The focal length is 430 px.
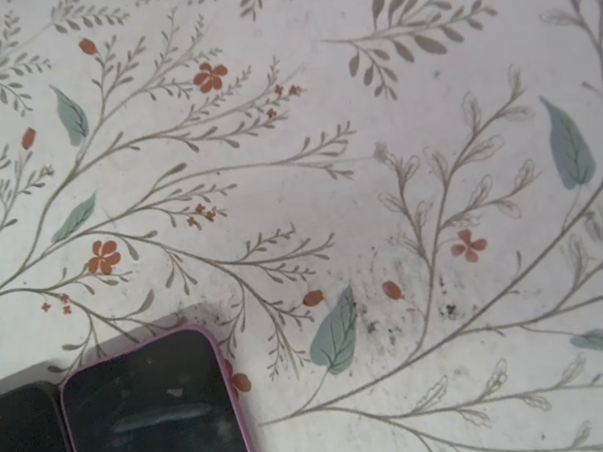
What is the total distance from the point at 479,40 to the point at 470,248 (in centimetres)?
8.0

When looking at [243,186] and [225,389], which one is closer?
[225,389]

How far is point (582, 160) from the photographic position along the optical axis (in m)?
0.189

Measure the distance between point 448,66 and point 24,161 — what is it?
0.194 metres

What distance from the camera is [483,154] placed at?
0.621 ft

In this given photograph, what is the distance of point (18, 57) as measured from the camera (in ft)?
0.644

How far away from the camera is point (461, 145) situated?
0.190 metres

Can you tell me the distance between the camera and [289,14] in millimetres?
199

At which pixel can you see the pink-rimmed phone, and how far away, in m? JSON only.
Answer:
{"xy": [162, 449], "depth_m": 0.160}

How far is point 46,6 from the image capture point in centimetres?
20.0

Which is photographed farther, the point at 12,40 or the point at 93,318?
the point at 12,40

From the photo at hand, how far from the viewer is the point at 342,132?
0.191m

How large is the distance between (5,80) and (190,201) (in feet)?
0.374

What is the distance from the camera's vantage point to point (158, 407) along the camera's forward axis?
0.531 feet

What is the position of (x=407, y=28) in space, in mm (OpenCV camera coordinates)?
(41, -77, 198)

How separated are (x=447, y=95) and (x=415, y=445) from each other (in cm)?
13.1

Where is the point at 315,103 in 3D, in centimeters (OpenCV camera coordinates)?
(0.4, -4.8, 19.3)
